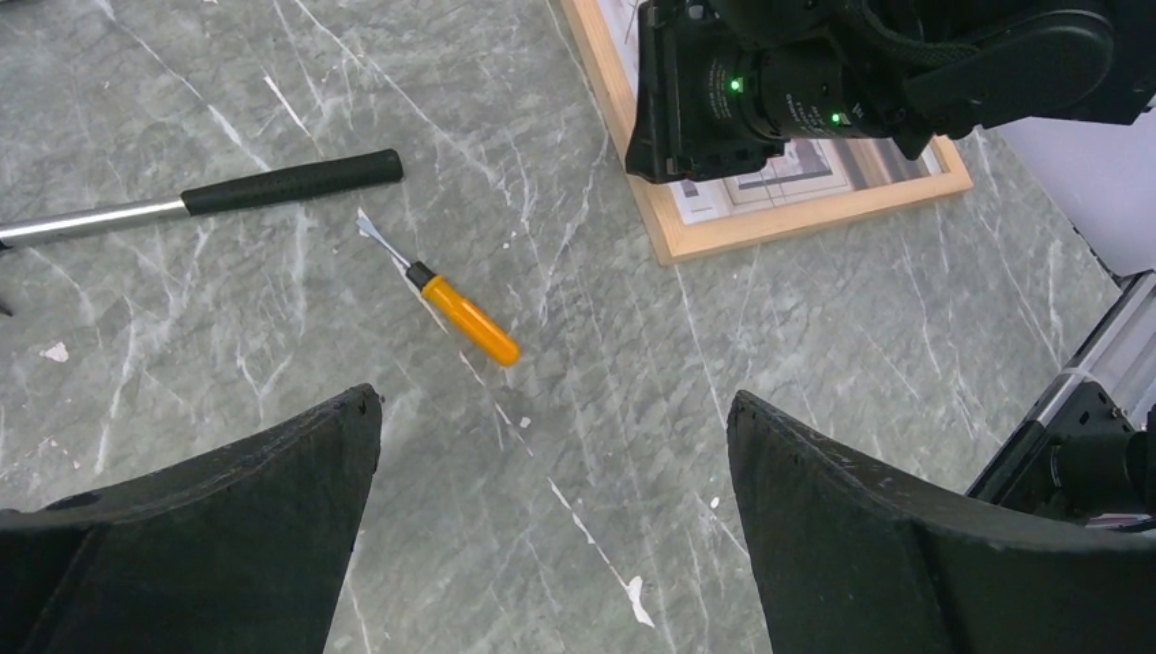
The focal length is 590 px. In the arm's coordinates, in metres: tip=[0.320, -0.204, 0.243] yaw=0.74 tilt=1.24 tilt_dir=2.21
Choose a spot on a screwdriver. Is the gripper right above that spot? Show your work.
Screwdriver: pixel (470, 320)
Where the gripper would land: (455, 478)
Gap right in the image ≈ 0.000 m
Gap up in the image ≈ 0.095 m
Image right, in the arm's axes = (cos(yaw), sin(yaw)) = (cos(0.74), sin(0.74)) = (0.738, 0.674)
Image up, in the arm's axes = (-sin(yaw), cos(yaw)) = (-0.674, 0.738)
Move = gap right * image right + gap up * image up = 0.000 * (0.738, 0.674) + 0.095 * (-0.674, 0.738) = (-0.064, 0.070) m
Goal = tip + move = (0.320, -0.204) + (-0.064, 0.070) = (0.256, -0.134) m
Length of the move = sqrt((-0.064)^2 + 0.070^2) = 0.095 m
Lined up (within 0.02 m)? 0.095 >= 0.02, so no
